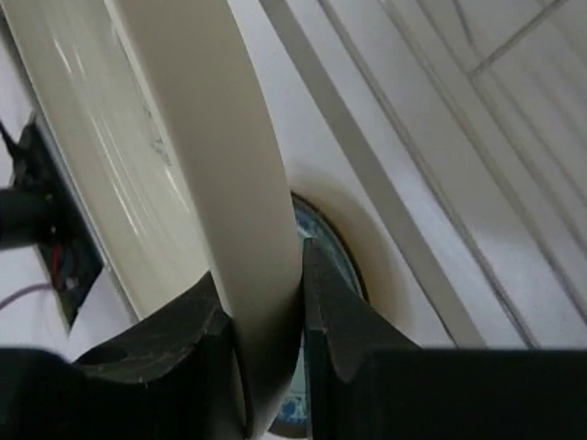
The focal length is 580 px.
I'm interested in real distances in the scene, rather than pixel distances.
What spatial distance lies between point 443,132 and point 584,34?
77 mm

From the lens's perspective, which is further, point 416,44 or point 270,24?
point 270,24

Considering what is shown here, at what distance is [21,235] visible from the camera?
0.554 metres

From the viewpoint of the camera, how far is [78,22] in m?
0.205

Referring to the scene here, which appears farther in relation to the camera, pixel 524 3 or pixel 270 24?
pixel 270 24

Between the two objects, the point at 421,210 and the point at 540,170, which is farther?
the point at 421,210

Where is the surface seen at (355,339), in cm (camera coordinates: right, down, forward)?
(0.9, 1.7, 8.2)

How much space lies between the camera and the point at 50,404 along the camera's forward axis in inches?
1.49

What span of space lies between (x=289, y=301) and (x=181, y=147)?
38mm

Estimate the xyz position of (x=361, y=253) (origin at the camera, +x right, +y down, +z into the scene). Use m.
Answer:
(0.038, 0.018, 0.326)

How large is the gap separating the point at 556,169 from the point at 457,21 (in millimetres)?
84

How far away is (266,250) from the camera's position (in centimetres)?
9.9

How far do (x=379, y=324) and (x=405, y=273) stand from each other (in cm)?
22.4

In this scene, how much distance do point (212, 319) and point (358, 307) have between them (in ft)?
0.079

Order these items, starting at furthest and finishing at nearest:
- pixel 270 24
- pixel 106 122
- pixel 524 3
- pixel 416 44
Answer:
pixel 270 24
pixel 416 44
pixel 524 3
pixel 106 122

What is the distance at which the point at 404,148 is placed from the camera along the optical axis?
0.975 feet

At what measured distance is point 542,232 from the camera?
25.3 cm

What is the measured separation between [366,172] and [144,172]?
13.7 centimetres

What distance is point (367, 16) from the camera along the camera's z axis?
301mm

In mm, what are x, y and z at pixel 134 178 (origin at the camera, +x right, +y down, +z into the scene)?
(-62, -17, 226)

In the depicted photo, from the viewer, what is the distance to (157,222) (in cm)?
22.6

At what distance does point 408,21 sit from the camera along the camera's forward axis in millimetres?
284

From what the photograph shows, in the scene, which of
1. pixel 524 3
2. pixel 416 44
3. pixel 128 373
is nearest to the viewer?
pixel 128 373
